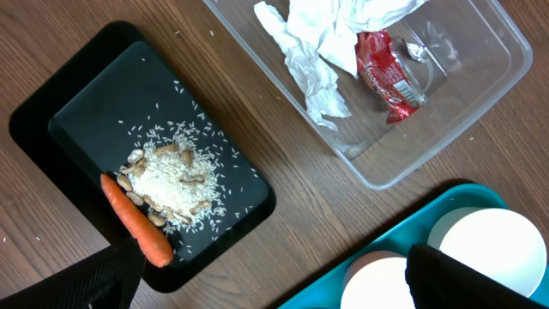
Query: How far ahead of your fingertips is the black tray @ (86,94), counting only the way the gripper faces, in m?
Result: 0.259m
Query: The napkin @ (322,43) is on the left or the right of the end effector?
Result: right
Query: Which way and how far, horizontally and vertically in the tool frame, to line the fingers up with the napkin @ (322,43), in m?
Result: right: 0.049m; up: 0.049m
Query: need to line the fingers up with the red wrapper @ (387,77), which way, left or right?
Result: right
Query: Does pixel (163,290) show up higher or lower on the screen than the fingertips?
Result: lower
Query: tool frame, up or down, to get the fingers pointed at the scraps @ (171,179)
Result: down
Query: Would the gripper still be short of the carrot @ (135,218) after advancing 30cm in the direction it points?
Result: no
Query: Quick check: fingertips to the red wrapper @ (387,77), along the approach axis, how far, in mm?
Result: 247mm
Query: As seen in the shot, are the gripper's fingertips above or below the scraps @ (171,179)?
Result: below
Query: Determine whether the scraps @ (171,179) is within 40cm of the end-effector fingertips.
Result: yes
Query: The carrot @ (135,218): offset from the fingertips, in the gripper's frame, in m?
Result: left: 0.166m; down: 0.141m; forward: 0.192m
